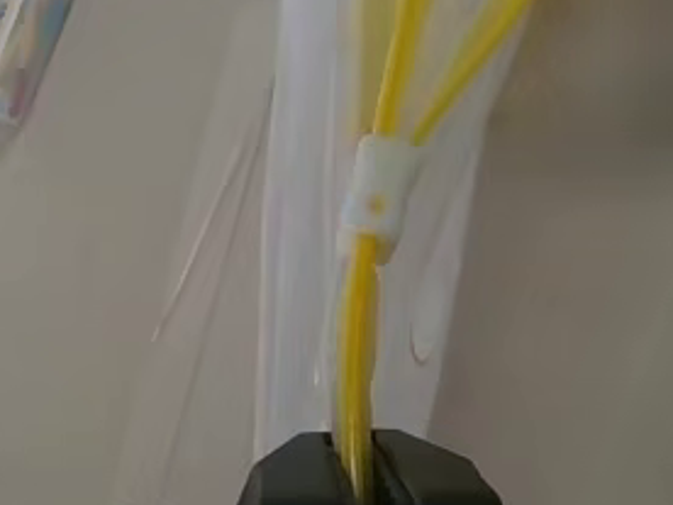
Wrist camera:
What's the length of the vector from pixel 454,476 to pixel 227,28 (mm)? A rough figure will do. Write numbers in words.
Two hundred thirty-five millimetres.
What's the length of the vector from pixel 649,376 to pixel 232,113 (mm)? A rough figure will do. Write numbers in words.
One hundred fifty-five millimetres.
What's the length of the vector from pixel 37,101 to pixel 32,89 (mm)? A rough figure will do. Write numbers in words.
Seven millimetres.
